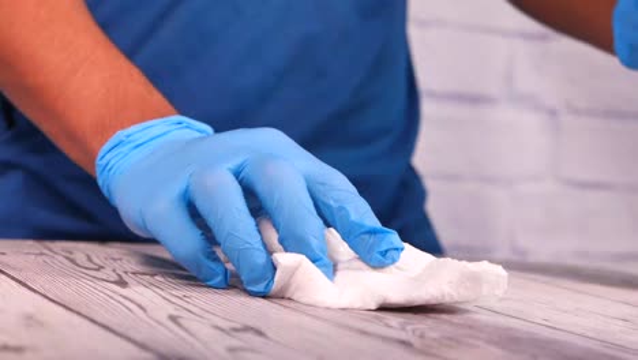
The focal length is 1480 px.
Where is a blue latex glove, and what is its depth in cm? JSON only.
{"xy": [221, 190], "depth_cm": 89.4}
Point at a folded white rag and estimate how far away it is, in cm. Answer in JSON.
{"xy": [381, 281], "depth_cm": 87.6}
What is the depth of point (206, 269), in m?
0.911
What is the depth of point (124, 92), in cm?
103.0
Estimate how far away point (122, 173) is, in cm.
98.2
